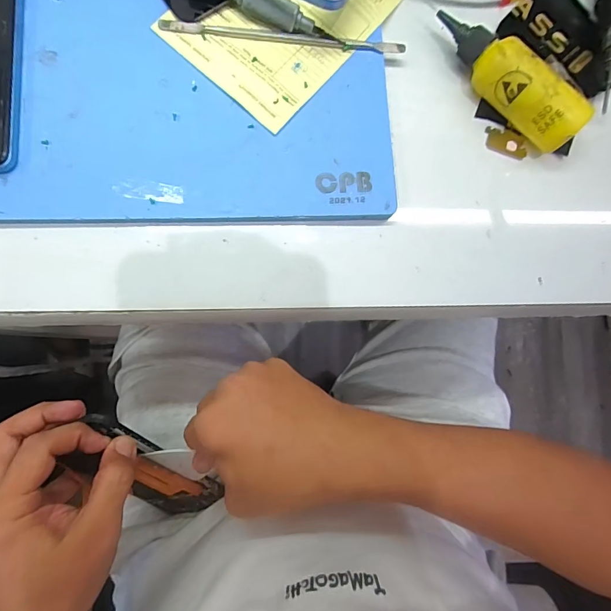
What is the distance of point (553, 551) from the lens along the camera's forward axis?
24.1 centimetres

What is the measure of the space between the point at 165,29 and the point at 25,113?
0.336ft

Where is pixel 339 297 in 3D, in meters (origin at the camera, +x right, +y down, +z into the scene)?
(0.022, -0.005, 0.257)

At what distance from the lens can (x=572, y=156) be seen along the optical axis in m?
0.292

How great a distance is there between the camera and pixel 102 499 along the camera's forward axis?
0.241 meters

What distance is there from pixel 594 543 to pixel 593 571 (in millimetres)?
20

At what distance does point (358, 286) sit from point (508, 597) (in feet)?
0.964

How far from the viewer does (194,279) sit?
0.242 m

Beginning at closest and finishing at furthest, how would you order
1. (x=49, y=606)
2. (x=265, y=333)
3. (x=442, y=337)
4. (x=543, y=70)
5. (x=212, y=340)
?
(x=49, y=606)
(x=543, y=70)
(x=212, y=340)
(x=442, y=337)
(x=265, y=333)

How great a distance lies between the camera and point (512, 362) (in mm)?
1119

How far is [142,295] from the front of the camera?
0.236 meters

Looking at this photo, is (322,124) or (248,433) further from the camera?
(322,124)

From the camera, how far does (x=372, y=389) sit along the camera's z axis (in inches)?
18.46

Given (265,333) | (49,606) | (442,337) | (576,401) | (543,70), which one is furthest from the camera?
(576,401)

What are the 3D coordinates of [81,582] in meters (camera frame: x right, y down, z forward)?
(-0.134, 0.166, 0.230)

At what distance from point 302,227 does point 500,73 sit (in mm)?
167

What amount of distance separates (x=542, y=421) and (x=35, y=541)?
122.0 centimetres

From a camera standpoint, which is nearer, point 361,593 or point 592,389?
point 361,593

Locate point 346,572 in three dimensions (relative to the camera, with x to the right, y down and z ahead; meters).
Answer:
(0.027, 0.174, 0.253)

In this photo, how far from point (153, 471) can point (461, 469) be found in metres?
0.225

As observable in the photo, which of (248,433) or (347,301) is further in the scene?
(347,301)

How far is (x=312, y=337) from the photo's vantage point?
3.409ft

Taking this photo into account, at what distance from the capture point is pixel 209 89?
0.819 ft
